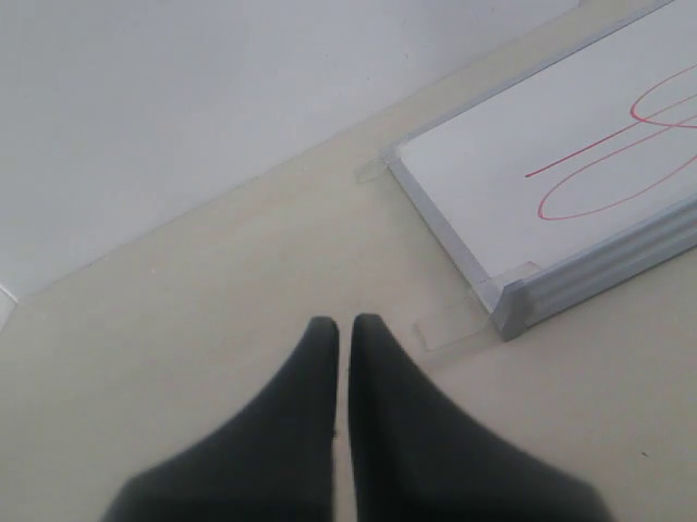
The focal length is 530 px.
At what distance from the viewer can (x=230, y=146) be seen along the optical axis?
2.228 ft

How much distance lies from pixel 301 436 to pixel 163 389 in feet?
1.363

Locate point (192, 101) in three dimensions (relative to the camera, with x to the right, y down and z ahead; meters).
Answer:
(-0.183, -0.161, 0.640)

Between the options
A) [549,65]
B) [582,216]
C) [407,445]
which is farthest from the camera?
[549,65]

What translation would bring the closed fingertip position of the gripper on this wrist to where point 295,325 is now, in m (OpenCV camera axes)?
(-0.043, 0.040, 0.312)

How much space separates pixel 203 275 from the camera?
1.838ft

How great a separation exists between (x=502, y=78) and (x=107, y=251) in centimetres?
55.1

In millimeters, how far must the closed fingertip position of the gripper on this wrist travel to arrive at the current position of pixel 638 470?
198

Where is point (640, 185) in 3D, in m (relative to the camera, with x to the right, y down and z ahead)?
(0.195, -0.034, 0.358)

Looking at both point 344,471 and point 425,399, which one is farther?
point 344,471

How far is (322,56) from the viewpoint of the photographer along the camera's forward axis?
24.93 inches

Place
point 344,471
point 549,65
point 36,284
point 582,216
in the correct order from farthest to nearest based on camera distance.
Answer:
point 36,284, point 549,65, point 582,216, point 344,471

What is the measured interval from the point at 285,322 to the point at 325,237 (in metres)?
0.104

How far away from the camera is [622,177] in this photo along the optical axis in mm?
371

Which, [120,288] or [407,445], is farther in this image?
[120,288]

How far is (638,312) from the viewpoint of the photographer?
303 mm

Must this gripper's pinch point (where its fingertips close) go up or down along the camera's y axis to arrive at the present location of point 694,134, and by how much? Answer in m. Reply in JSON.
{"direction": "up", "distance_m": 0.102}

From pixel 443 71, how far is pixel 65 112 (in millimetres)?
454

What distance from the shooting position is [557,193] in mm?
390

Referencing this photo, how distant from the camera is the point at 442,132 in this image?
541 millimetres

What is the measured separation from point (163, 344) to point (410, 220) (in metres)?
0.251

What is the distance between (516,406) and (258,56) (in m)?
0.486

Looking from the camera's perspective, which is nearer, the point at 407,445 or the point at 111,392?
the point at 407,445

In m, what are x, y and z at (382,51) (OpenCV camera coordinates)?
(0.044, -0.223, 0.646)

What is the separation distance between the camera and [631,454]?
254 millimetres

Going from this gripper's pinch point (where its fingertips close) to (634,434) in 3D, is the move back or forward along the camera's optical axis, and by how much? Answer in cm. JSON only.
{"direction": "forward", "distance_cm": 14.0}

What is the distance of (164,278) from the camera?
59.7 cm
